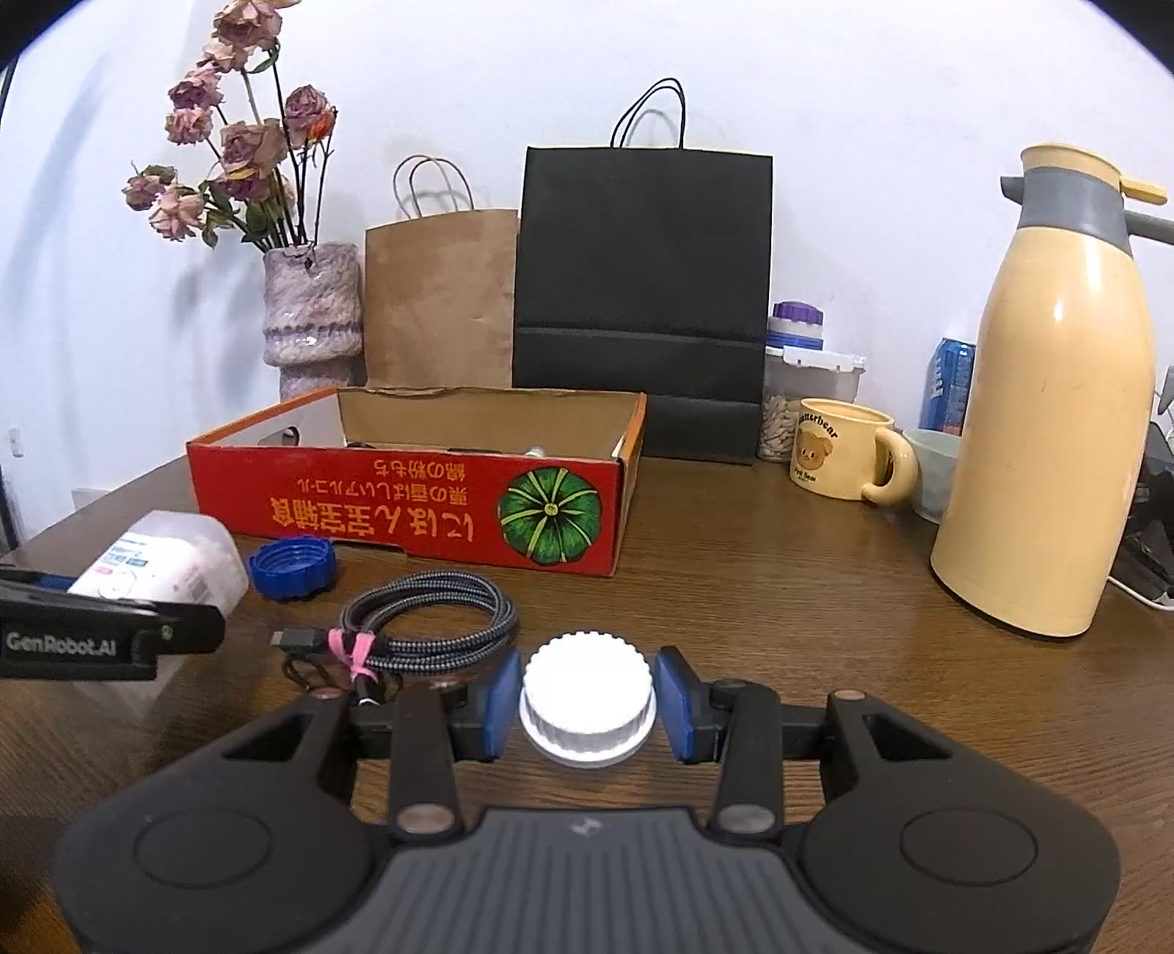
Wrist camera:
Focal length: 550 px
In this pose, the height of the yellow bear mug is 7.6 cm.
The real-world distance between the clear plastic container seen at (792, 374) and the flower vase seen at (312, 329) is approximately 54.0 cm.
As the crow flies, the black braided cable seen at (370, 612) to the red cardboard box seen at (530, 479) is 11.3 cm.
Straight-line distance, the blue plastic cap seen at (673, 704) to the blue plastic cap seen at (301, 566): 23.9 cm.
